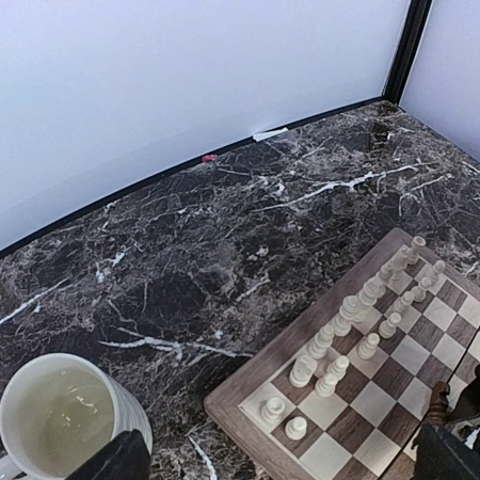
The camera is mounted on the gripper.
which way to nudge the arm for the mug at <63, 408>, left or right
left

Going 0.2 metres along the direction the fingers point: short of the chessboard at <352, 463> still?
no

In the end effector's frame, what is the left/right and up/down move toward the chessboard at <352, 463> (m)?
right: 0.058 metres / down: 0.158 metres

By how much should the gripper move forward to bring its tips level with the mug at <63, 408> (m)?
0.116 metres

